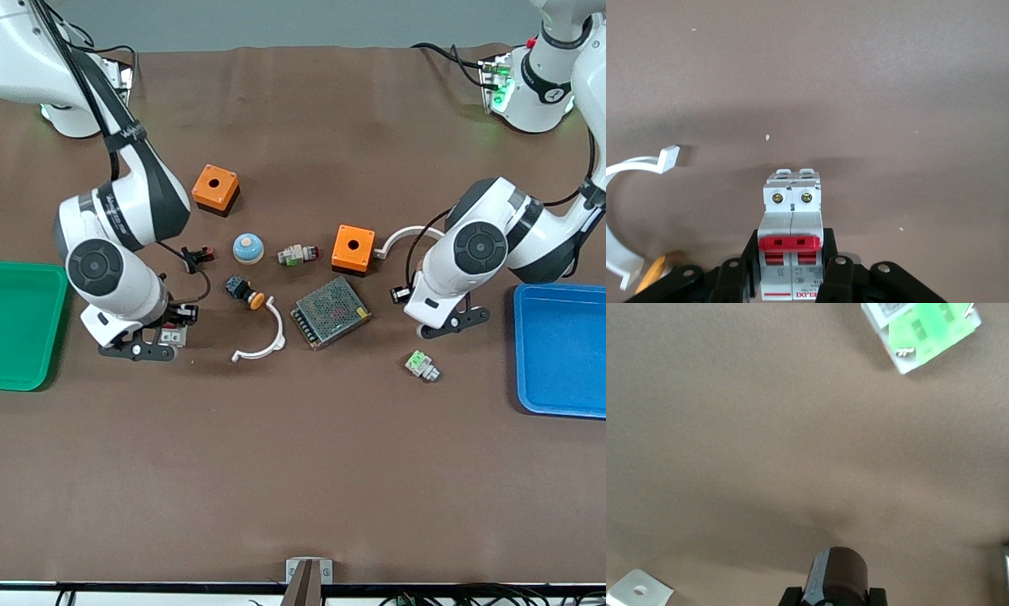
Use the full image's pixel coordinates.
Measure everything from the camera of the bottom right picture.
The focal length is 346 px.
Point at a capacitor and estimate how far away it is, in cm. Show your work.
Position in the image: (835, 598)
Edge pixels: (802, 597), (867, 597)
Apparent size = 867 - 802 = 65 px
Actual size ≈ 2.7 cm
Depth = focal length × actual size / apparent size = 346 × 2.7 / 65 = 14.4 cm
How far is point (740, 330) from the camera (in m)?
0.16
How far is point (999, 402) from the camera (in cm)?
16.7
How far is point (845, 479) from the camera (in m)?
0.18
